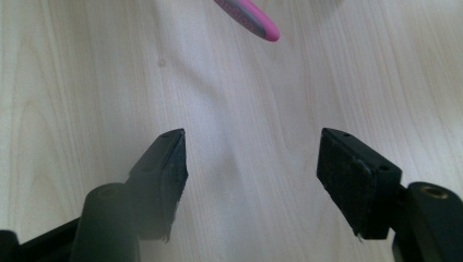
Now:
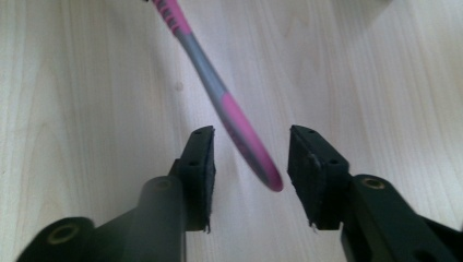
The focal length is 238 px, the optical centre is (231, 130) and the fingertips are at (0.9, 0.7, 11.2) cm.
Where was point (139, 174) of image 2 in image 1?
[128, 156]
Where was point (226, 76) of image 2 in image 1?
[206, 53]
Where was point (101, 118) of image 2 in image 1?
[86, 95]
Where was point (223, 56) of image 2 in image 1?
[202, 33]
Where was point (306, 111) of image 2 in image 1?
[286, 93]
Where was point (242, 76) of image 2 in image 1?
[222, 54]
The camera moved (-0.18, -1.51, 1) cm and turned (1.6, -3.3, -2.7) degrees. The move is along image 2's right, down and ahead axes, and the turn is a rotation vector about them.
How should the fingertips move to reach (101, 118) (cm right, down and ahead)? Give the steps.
In image 1: (86, 95)
Lens distortion: small
Without the rotation = (86, 95) rotated by (-1.6, 3.3, 2.7) degrees = (106, 97)
Disparity in y = 97 − 118 = -21 px
Pixels from centre = 97 − 130 = -33 px
Depth = (focal length × move down − pixels from centre × move ahead) / disparity = (238 × (-1.51) − (-33) × 1) / (-21) = (-359.38 − (-33)) / (-21) = -326.38 / (-21) = 15.5 cm
Right of the camera = (x − centre x) × depth / focal length = (101 − 231) × 15.5 / 238 = -8.5 cm
Down from the camera = (y − centre y) × depth / focal length = (118 − 130) × 15.5 / 238 = -0.8 cm
Offset = (right, down, depth) − fingertips = (-8.5, -0.8, 15.5) − (0.9, 0.7, 11.2) = (-9.4, -1.5, 4.3) cm
Would the fingertips close on that exact spot? no
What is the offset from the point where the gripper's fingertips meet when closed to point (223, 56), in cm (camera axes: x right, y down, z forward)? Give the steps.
In image 1: (202, 33)
Lens distortion: small
Without the rotation = (202, 33) rotated by (-1.6, 3.3, 2.7) degrees = (220, 40)
Disparity in y = 40 − 56 = -16 px
Pixels from centre = 40 − 130 = -90 px
Depth = (focal length × move down − pixels from centre × move ahead) / disparity = (238 × (-1.51) − (-90) × 1) / (-16) = (-359.38 − (-90)) / (-16) = -269.38 / (-16) = 16.8 cm
Right of the camera = (x − centre x) × depth / focal length = (223 − 231) × 16.8 / 238 = -0.6 cm
Down from the camera = (y − centre y) × depth / focal length = (56 − 130) × 16.8 / 238 = -5.2 cm
Offset = (right, down, depth) − fingertips = (-0.6, -5.2, 16.8) − (0.9, 0.7, 11.2) = (-1.5, -5.9, 5.6) cm
Would the fingertips close on that exact spot? no
